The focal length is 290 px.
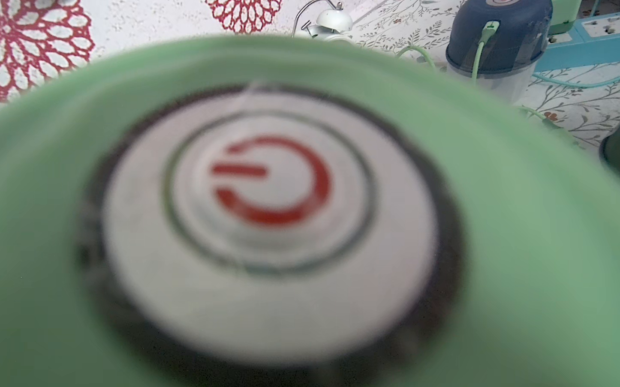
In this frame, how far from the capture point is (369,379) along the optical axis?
0.239 feet

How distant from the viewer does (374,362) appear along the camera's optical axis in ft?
0.25

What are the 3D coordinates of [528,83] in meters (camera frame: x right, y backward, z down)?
(0.242, -0.367, -0.119)

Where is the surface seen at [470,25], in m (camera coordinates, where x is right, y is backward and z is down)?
(0.174, -0.342, -0.177)

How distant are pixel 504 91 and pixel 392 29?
0.25 metres

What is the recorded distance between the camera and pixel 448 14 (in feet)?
1.68

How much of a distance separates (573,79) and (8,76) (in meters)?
0.72

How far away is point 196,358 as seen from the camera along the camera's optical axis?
65mm

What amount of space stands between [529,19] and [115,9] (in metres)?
0.50

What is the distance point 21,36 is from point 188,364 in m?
0.49

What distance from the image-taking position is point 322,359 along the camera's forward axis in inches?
2.86

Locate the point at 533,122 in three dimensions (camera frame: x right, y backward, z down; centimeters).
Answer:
(24.1, -36.0, -7.6)

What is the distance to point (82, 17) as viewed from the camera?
1.133ft

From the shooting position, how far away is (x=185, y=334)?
69mm

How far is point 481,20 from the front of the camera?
13.04 inches

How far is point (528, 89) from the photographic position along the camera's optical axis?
0.39 metres

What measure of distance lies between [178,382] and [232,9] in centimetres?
53.6

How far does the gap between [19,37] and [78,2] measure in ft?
0.29
